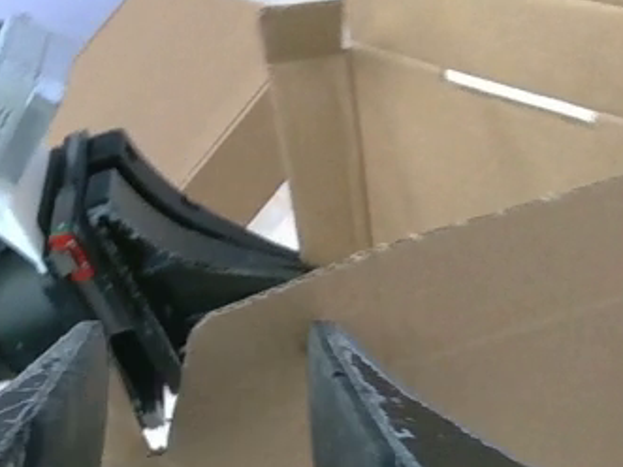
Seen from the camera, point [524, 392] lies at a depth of 17.6cm.
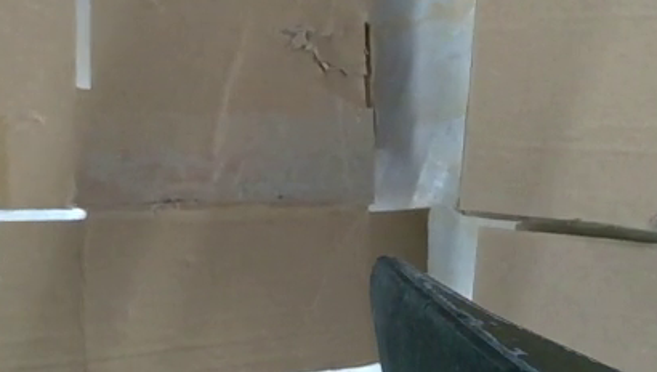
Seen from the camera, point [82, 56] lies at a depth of 18.2cm.
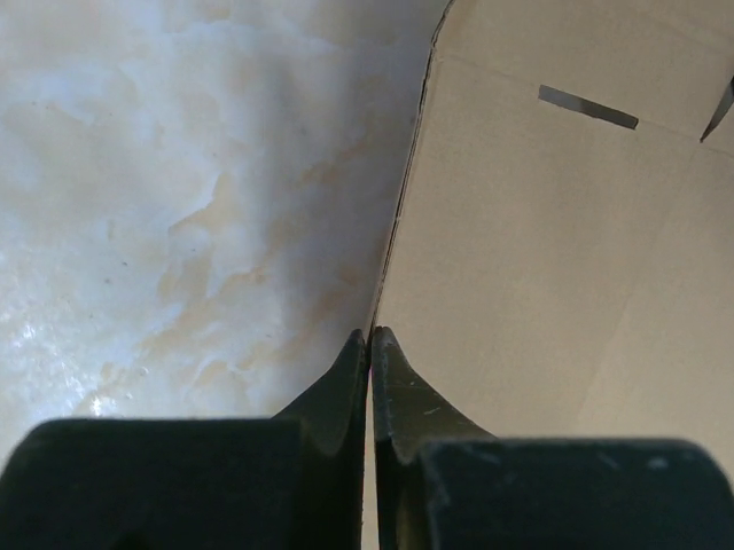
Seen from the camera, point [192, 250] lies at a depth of 17.7cm.
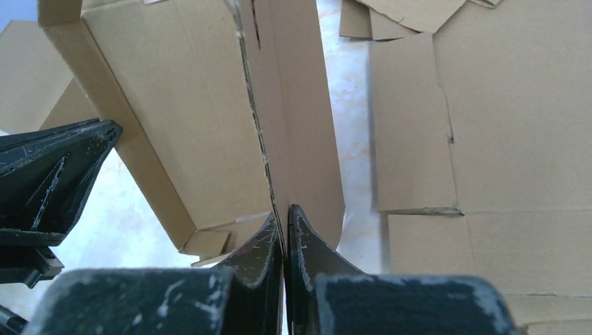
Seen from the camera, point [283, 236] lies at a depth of 10.2cm.
